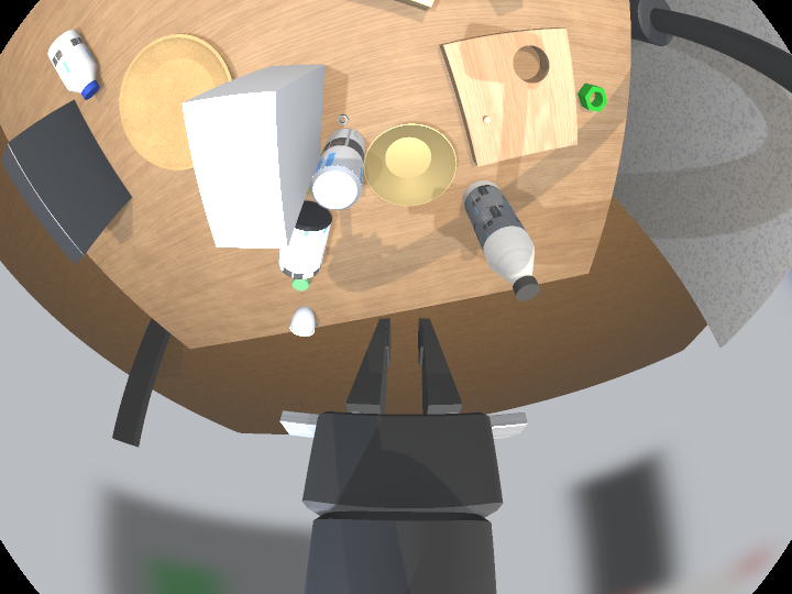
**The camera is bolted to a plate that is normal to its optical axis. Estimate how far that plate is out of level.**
roughly 51°

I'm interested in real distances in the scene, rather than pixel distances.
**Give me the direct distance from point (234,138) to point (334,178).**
roughly 117 mm

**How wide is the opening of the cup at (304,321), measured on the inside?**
roughly 51 mm

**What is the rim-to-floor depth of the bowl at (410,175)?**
roughly 33 mm

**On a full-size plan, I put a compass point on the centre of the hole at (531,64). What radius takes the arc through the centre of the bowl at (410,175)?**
roughly 216 mm

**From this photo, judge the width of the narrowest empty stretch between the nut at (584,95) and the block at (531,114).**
roughly 20 mm

